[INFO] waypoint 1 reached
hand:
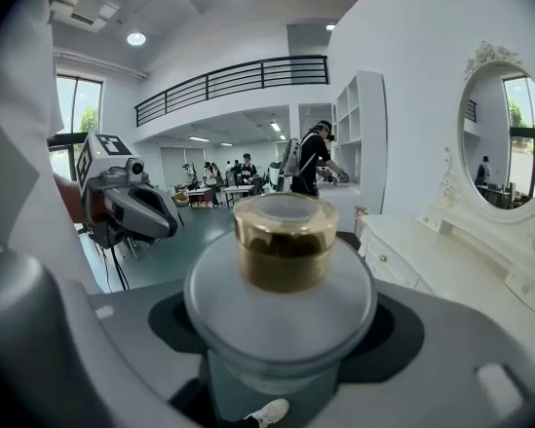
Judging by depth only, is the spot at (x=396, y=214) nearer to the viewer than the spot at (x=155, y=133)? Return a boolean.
True

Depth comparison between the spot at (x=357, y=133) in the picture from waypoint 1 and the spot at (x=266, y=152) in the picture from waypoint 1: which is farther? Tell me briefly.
It's the spot at (x=266, y=152) in the picture from waypoint 1.

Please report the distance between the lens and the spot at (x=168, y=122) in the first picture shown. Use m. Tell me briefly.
3.92 meters.

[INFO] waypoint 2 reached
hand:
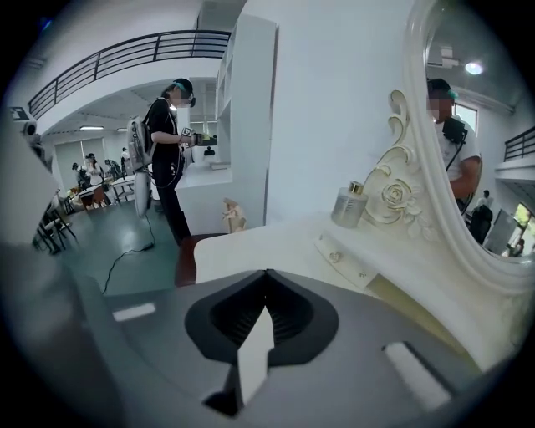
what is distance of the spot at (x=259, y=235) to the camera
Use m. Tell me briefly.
About 0.38 meters from the camera.

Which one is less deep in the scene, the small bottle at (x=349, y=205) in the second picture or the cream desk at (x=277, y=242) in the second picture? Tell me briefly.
Going with the small bottle.

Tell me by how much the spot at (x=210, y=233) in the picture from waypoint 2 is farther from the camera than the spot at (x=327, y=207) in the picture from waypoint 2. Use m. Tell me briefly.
Approximately 0.45 meters.

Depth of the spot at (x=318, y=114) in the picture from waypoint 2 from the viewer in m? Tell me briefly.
Depth: 0.41 meters.

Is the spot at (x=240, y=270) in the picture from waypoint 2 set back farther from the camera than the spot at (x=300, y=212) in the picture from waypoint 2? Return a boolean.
False

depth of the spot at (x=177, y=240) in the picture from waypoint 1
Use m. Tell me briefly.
The depth is 2.69 meters.

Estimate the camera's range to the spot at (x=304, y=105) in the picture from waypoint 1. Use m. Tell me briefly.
2.96 meters, roughly.

